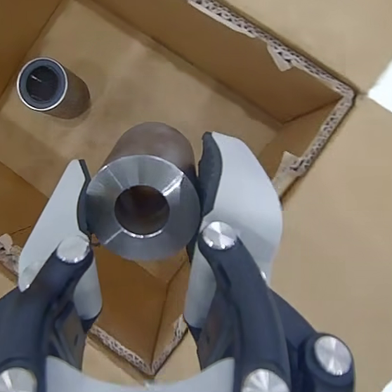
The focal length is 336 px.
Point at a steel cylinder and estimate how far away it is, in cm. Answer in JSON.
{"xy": [145, 209], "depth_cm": 11.0}
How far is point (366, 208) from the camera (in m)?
0.20
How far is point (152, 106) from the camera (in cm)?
37.0
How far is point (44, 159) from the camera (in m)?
0.39
